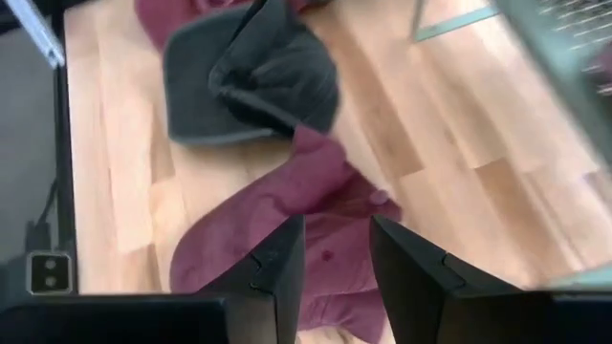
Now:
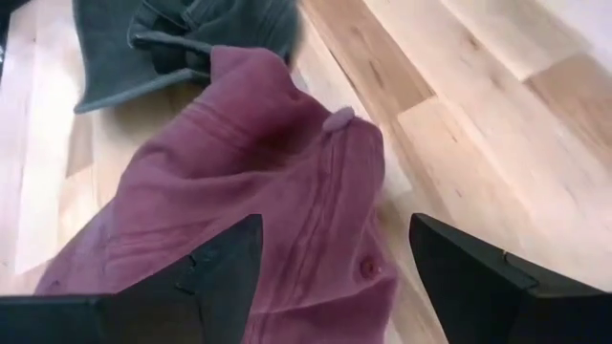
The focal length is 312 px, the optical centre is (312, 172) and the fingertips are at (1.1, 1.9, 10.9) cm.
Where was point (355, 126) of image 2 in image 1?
[392, 205]
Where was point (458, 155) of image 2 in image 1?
[433, 211]
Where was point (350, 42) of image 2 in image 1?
[372, 118]
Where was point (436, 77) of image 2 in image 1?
[426, 157]
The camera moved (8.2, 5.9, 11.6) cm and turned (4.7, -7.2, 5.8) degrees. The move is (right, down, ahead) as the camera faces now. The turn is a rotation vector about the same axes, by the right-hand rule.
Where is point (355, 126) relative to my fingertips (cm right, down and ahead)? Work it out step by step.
Match in image 1: (392, 205)
Lens distortion: small
Without the rotation = (392, 205) rotated by (-4.7, 7.2, -5.8) degrees = (441, 222)
Parallax in y = 222 − 126 = 96 px
Pixels from centre = 222 − 172 = 50 px
Depth = (focal length × move down − pixels from centre × move ahead) / parallax = (312 × 5.9 − 50 × 11.6) / 96 = (1840.8 − 580) / 96 = 1260.8 / 96 = 13.1 cm
Right of the camera = (x − centre x) × depth / focal length = (355 − 312) × 13.1 / 312 = 1.8 cm
Down from the camera = (y − centre y) × depth / focal length = (126 − 172) × 13.1 / 312 = -1.9 cm
Offset = (right, down, depth) − fingertips = (1.8, -1.9, 13.1) − (1.1, 1.9, 10.9) = (0.7, -3.8, 2.2) cm
Between the fingers? no
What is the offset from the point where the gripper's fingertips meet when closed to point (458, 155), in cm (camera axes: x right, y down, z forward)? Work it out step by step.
Match in image 1: (433, 211)
Lens distortion: small
Without the rotation = (433, 211) rotated by (-4.7, 7.2, -5.8) degrees = (488, 225)
Parallax in y = 225 − 155 = 70 px
Pixels from centre = 225 − 172 = 53 px
Depth = (focal length × move down − pixels from centre × move ahead) / parallax = (312 × 5.9 − 53 × 11.6) / 70 = (1840.8 − 614.8) / 70 = 1226 / 70 = 17.5 cm
Right of the camera = (x − centre x) × depth / focal length = (458 − 312) × 17.5 / 312 = 8.2 cm
Down from the camera = (y − centre y) × depth / focal length = (155 − 172) × 17.5 / 312 = -1.0 cm
Offset = (right, down, depth) − fingertips = (8.2, -1.0, 17.5) − (1.1, 1.9, 10.9) = (7.1, -2.9, 6.6) cm
Between the fingers? no
